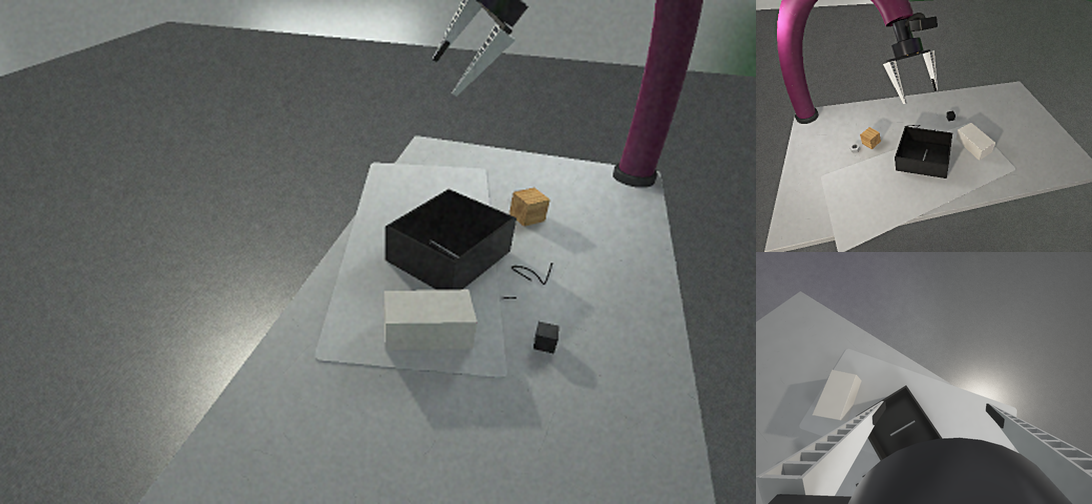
1. Estimate depth: the point at (857, 286). Answer in a sentence.
It's 1.671 m away.
2. Find the distance between the box near (838, 396) and the bin near (898, 419). Tell me briefly.
Looks like 0.178 m.
3. Estimate depth: the bin near (898, 419). Answer in a sentence.
I'd say 0.441 m.
